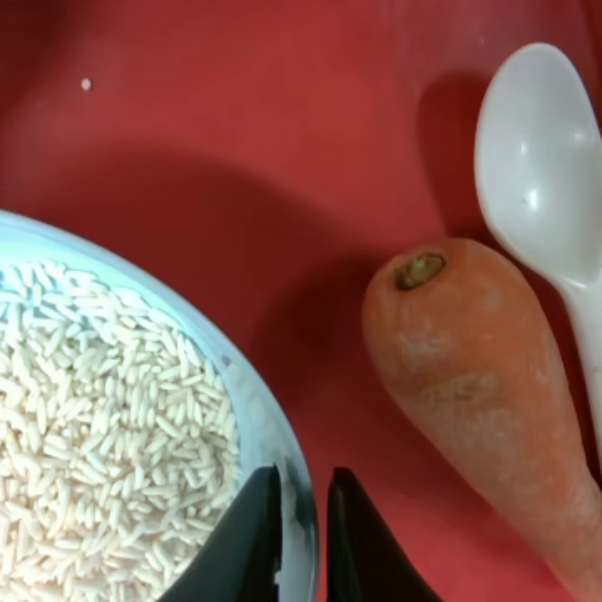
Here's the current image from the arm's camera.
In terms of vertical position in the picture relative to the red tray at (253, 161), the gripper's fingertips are further down.
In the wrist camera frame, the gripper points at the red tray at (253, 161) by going up.
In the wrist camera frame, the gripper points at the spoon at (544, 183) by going up.
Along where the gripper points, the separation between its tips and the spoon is 4.9 cm.
